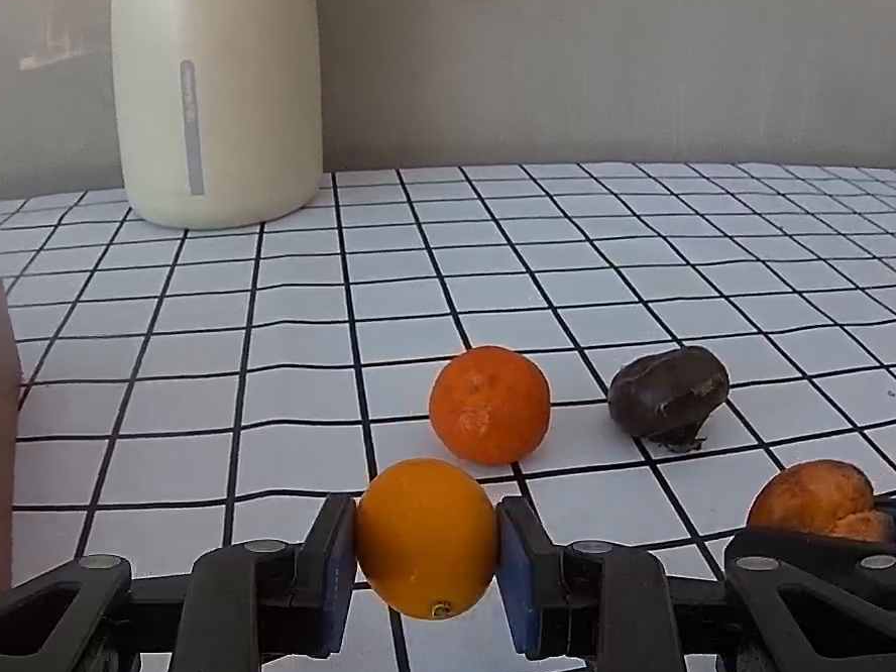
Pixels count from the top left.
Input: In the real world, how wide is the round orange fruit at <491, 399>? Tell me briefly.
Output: Side to side, the width of the round orange fruit at <491, 399> is about 4cm.
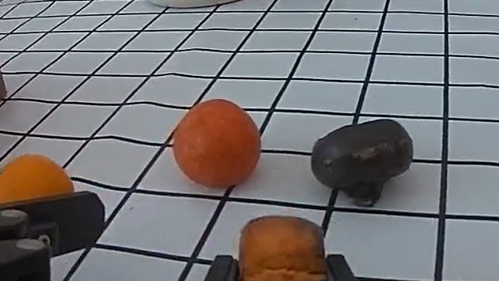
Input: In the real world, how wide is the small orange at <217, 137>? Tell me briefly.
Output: Side to side, the width of the small orange at <217, 137> is about 4cm.
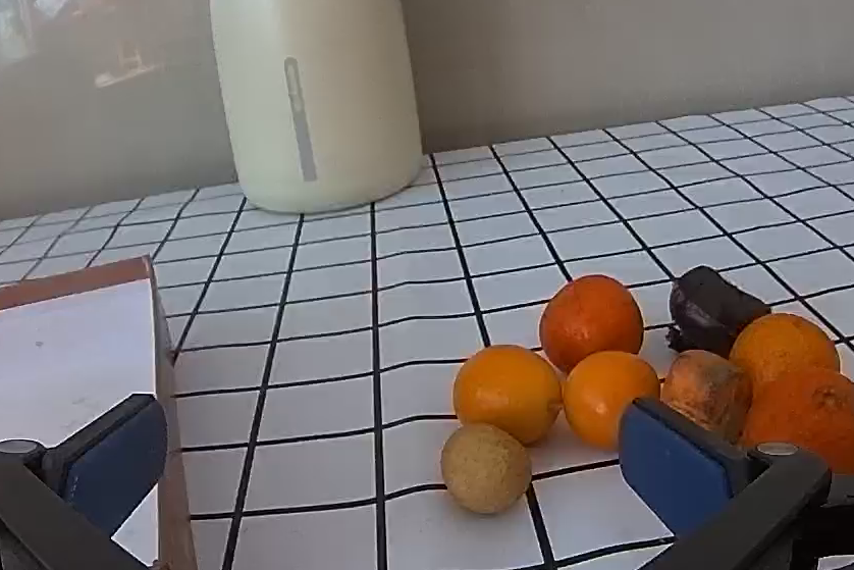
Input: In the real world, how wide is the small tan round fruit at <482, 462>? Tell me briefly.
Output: Side to side, the width of the small tan round fruit at <482, 462> is about 3cm.
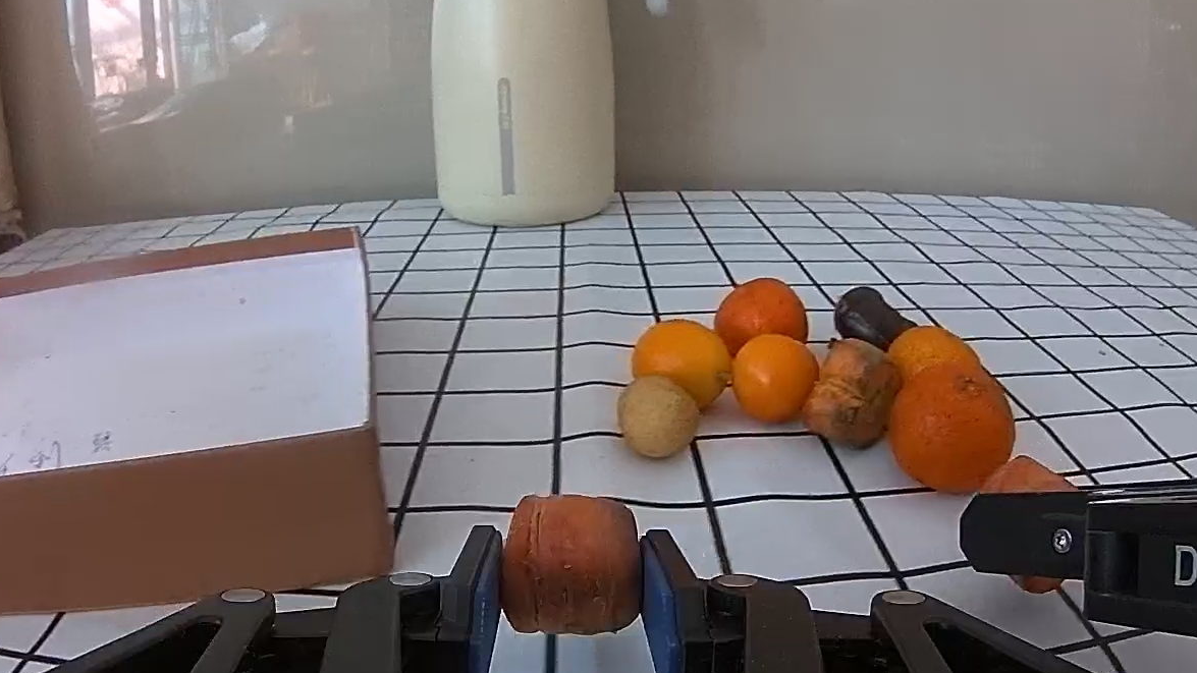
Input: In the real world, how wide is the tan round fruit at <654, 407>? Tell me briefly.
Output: Side to side, the width of the tan round fruit at <654, 407> is about 3cm.
